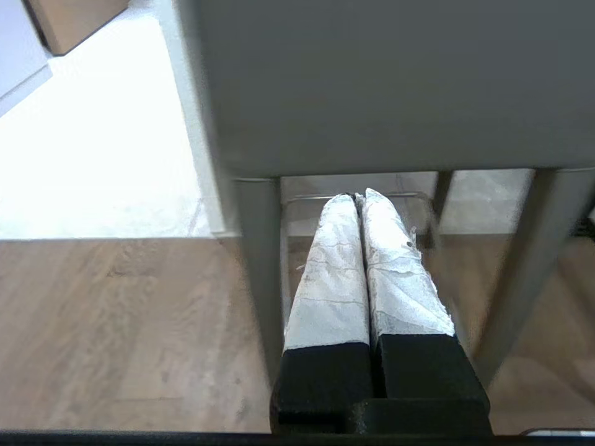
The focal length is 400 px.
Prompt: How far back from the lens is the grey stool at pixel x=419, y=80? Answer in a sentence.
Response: The estimated depth of the grey stool at pixel x=419, y=80 from the camera is 32.6 cm.

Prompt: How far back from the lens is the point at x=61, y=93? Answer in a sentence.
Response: The estimated depth of the point at x=61, y=93 from the camera is 188.9 cm.

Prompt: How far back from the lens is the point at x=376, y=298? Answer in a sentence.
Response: The estimated depth of the point at x=376, y=298 from the camera is 9.0 cm.

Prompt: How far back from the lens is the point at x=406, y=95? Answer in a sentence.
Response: The estimated depth of the point at x=406, y=95 from the camera is 33.5 cm.

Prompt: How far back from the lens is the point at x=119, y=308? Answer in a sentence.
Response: The estimated depth of the point at x=119, y=308 from the camera is 96.4 cm.

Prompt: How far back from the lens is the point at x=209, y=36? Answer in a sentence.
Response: The estimated depth of the point at x=209, y=36 from the camera is 30.6 cm.

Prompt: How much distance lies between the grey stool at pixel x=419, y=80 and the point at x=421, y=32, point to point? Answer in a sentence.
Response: As the crow flies, the grey stool at pixel x=419, y=80 to the point at x=421, y=32 is 3.8 cm.

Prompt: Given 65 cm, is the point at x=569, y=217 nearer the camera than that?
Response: Yep

